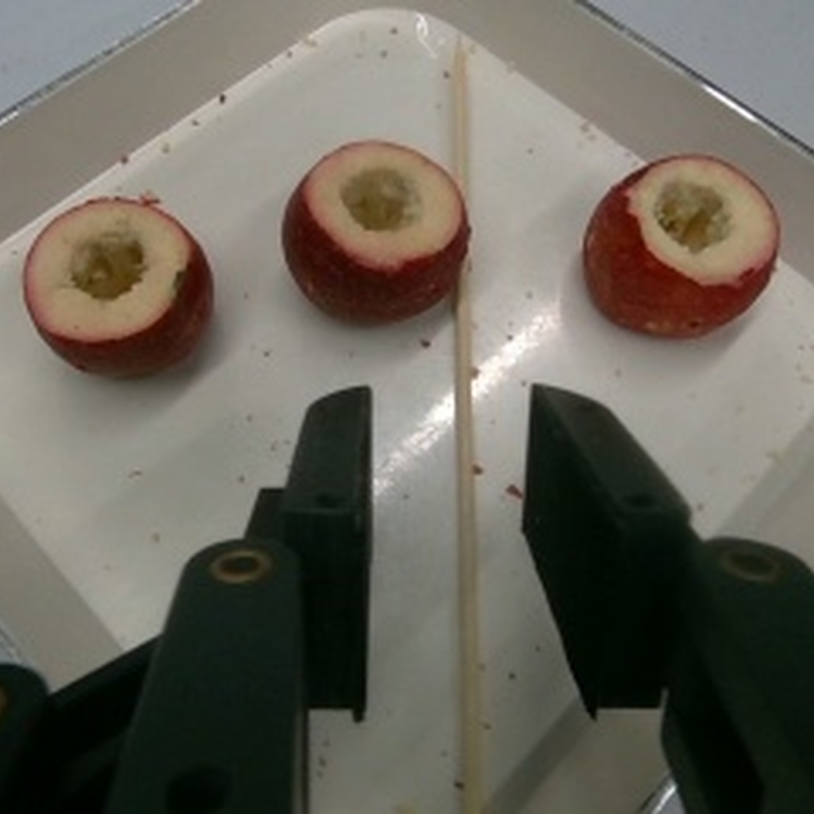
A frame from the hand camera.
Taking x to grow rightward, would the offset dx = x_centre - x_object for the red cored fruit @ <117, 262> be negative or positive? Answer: positive
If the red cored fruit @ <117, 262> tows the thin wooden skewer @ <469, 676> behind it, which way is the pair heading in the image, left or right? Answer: left
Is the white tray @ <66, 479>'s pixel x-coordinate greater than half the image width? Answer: no
